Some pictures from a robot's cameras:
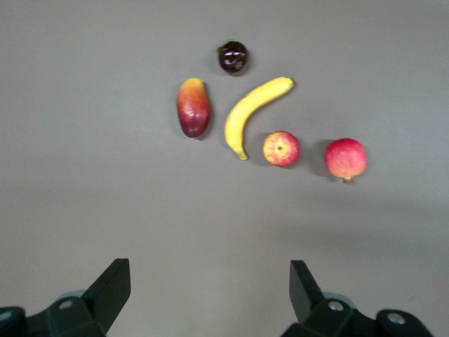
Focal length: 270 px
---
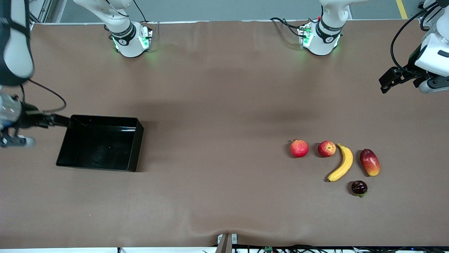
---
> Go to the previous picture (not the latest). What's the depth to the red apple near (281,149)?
51.7 centimeters
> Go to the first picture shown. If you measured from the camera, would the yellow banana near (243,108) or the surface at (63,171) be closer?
the yellow banana near (243,108)
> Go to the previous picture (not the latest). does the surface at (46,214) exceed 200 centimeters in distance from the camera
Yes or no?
no
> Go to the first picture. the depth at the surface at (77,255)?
66.4 centimeters
